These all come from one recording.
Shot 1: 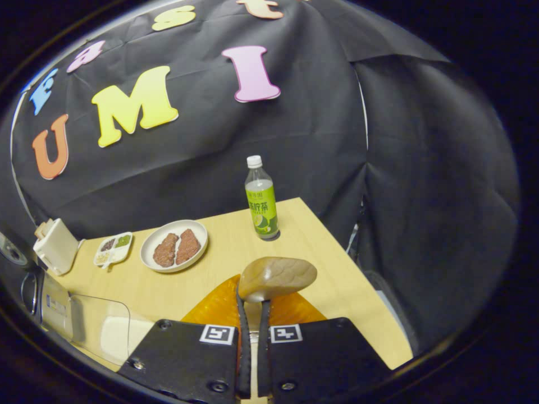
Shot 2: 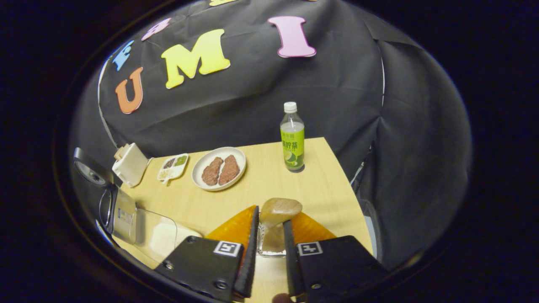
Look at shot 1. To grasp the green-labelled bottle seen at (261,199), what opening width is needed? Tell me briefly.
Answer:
The real-world width of the green-labelled bottle seen at (261,199) is close to 2.3in.
